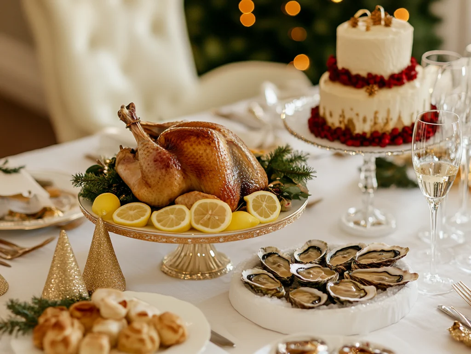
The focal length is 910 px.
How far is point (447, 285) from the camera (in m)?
1.22
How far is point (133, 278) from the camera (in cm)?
126.3
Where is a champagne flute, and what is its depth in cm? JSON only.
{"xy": [435, 177], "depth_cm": 117.6}
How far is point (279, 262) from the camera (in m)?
1.18
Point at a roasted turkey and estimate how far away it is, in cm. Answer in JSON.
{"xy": [186, 162], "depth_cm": 120.5}
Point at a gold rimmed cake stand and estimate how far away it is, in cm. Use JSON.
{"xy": [197, 243], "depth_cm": 116.0}
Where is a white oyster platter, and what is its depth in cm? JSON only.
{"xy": [325, 288], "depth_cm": 112.4}
